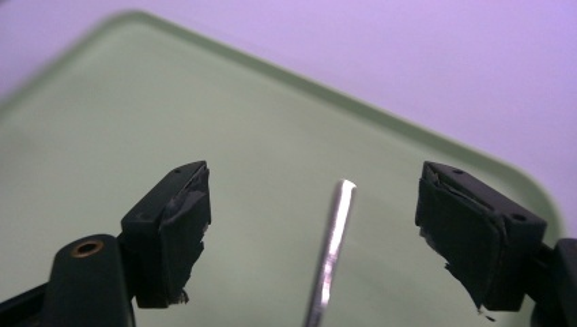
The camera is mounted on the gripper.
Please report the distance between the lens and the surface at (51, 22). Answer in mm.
324mm
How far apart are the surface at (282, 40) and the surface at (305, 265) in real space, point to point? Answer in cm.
19cm
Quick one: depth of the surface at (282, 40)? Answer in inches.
10in
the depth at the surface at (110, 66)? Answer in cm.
27cm
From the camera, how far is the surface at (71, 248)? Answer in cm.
6cm
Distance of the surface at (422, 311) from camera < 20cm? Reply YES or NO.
YES
